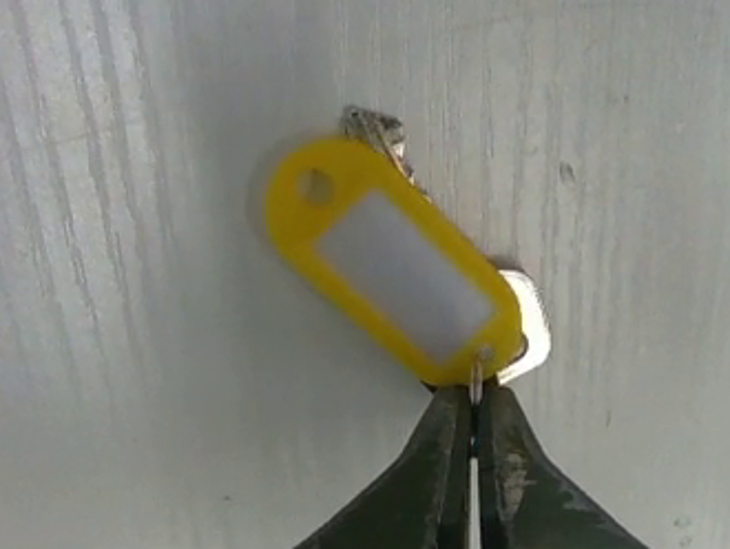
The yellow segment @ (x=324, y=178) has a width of 2 cm.
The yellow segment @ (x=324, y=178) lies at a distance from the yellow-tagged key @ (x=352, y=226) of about 1 cm.
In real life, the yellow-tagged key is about 5 cm long.
